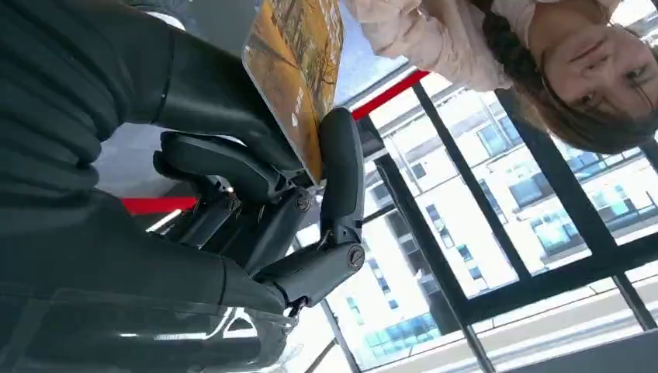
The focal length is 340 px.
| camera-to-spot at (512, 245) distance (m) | 3.06 |
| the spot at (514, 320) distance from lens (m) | 3.22 |
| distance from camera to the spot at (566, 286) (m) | 2.82 |
